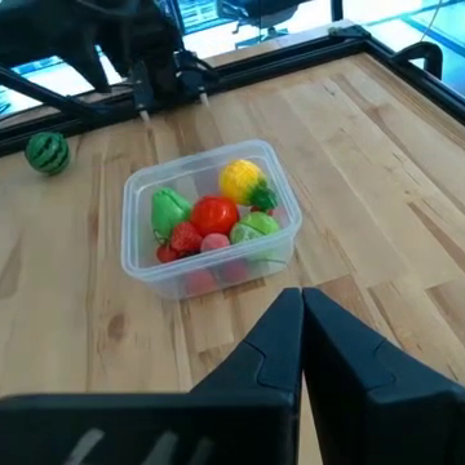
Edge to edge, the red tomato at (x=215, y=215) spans 0.050 meters.
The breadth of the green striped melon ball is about 0.061 meters.
